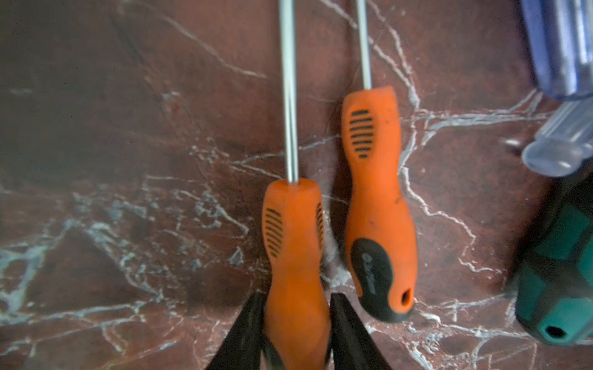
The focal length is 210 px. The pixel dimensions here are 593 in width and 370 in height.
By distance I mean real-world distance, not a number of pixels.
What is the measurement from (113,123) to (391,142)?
92mm

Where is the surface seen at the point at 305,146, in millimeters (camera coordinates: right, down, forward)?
(4, -13, 80)

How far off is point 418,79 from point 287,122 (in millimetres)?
51

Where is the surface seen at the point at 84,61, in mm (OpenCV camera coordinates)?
(-64, -35, 63)

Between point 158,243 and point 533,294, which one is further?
point 533,294

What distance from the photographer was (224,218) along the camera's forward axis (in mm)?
85

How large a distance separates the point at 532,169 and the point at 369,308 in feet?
0.320

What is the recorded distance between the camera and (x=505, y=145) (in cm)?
9.0

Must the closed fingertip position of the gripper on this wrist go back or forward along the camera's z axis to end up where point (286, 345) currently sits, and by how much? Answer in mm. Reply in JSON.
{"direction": "back", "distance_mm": 24}

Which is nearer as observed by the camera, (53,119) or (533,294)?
(53,119)

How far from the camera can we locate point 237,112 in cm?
7.3

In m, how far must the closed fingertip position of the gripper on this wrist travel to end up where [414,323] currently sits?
0.077

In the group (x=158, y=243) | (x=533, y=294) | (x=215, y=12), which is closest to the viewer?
(x=215, y=12)

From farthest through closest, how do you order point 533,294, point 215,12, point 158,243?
point 533,294
point 158,243
point 215,12

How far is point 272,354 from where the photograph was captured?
0.245 ft

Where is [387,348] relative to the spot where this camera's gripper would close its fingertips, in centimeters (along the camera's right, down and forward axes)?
(5.5, 4.2, 3.0)

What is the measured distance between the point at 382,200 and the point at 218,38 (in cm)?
7.3

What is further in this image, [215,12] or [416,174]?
[416,174]

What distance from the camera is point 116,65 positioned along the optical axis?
6.4 cm

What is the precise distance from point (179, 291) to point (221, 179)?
2.13 inches

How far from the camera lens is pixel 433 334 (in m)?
0.126

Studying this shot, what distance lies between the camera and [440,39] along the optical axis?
0.073m

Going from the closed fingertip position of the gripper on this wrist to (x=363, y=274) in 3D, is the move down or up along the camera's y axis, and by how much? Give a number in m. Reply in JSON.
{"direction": "up", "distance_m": 0.018}

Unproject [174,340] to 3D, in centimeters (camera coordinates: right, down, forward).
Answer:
(-5.9, 7.2, 10.2)

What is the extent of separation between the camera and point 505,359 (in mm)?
146

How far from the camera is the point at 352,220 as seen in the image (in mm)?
78

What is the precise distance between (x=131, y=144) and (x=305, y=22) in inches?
2.76
